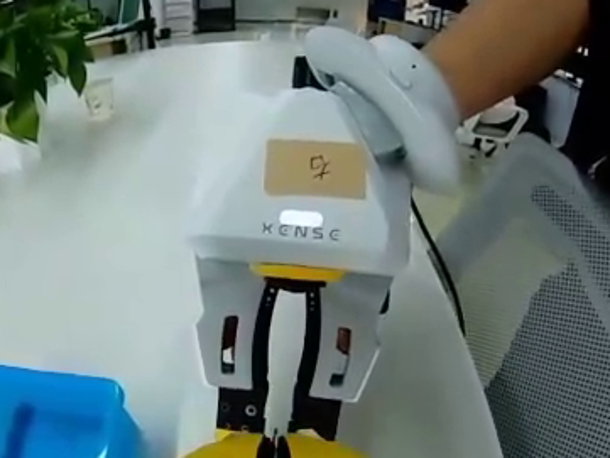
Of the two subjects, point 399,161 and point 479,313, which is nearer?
point 399,161

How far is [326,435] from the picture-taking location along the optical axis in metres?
0.14

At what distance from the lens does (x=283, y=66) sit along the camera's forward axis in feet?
3.37

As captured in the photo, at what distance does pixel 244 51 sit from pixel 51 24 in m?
0.95

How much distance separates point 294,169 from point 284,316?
20.8cm

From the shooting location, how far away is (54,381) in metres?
0.16

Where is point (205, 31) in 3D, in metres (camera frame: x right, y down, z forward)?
(-1.725, -3.728, 5.719)

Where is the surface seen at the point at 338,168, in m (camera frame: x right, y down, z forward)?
(0.009, -0.016, 0.093)

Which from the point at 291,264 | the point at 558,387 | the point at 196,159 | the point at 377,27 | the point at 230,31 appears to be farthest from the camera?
the point at 230,31

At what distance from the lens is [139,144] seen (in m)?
0.53

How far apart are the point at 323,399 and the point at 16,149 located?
0.63 metres

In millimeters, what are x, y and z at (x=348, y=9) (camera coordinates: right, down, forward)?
(819, -3761, 5234)

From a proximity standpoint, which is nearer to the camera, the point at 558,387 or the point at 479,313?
the point at 558,387

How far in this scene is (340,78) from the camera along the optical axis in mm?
100

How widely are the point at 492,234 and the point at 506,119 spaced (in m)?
1.92

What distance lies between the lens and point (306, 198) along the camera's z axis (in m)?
0.09

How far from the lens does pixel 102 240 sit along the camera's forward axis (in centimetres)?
34.1

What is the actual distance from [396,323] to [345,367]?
147 mm

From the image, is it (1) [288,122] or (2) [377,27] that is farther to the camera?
(2) [377,27]

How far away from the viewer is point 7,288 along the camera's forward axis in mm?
272

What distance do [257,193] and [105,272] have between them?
0.28 meters

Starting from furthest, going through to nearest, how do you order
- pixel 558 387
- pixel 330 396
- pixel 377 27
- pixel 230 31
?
pixel 230 31, pixel 377 27, pixel 558 387, pixel 330 396

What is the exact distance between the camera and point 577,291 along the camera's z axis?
226 millimetres
